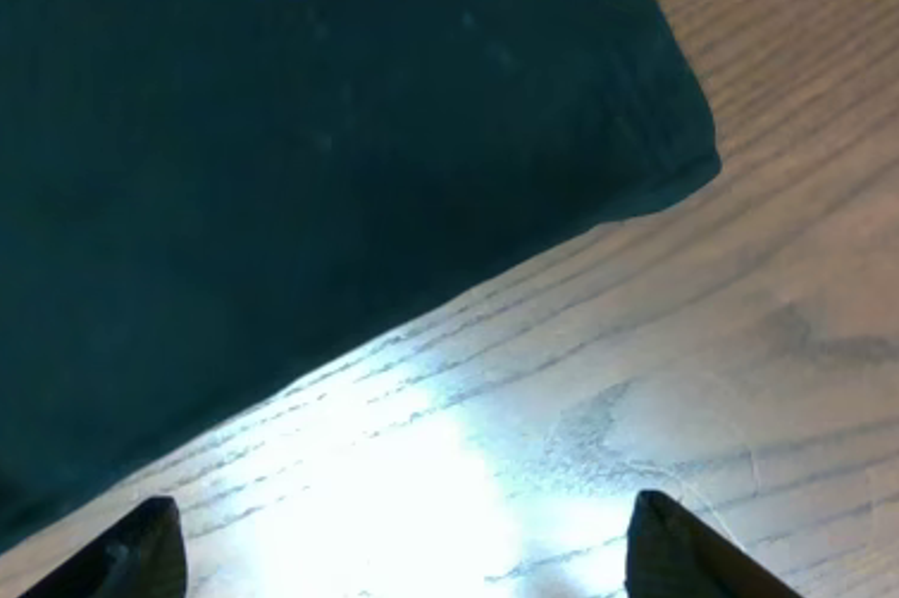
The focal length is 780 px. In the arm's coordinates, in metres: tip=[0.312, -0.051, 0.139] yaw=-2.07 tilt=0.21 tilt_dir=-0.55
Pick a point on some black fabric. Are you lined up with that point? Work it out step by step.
Black fabric: at (118, 113)
Where the gripper would land: (398, 283)
Offset right in the image ≈ -0.083 m
Offset up in the image ≈ 0.052 m
Image right, in the arm's axes = (cos(yaw), sin(yaw)) = (cos(-2.07), sin(-2.07)) = (-0.479, -0.878)
Image up, in the arm's axes = (-sin(yaw), cos(yaw)) = (0.878, -0.479)
Move = offset right × image right + offset up × image up = -0.083 × (-0.479, -0.878) + 0.052 × (0.878, -0.479) = (0.085, 0.048) m
New position = tip + move = (0.312, -0.051) + (0.085, 0.048) = (0.397, -0.003) m
Distance to move = √(0.085² + 0.048²) = 0.098 m
Lined up (within 0.02 m)? 0.098 ≥ 0.02, so no
